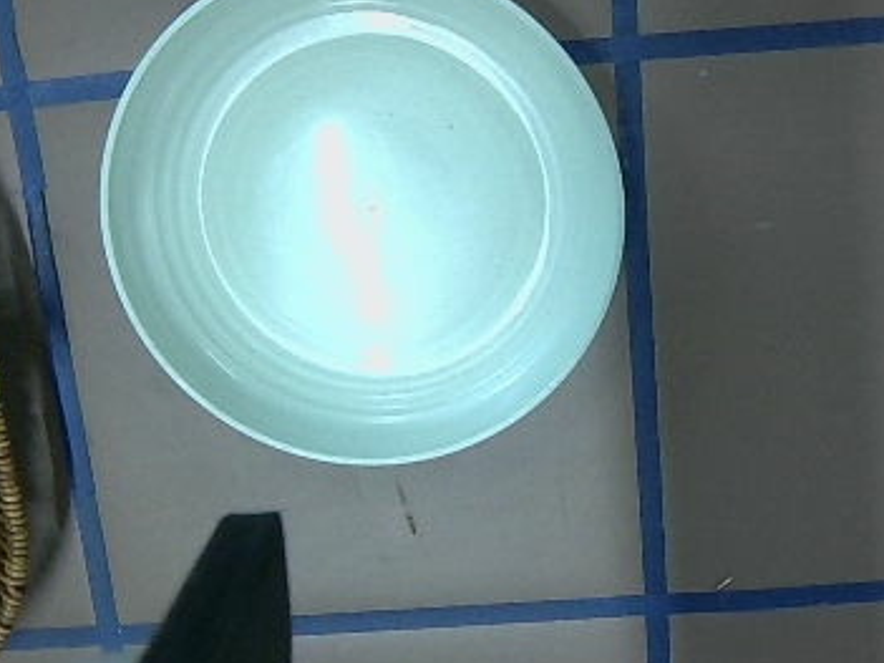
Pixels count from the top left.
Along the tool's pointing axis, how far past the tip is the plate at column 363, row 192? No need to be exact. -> Around 30 cm.
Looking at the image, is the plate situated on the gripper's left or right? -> Left.
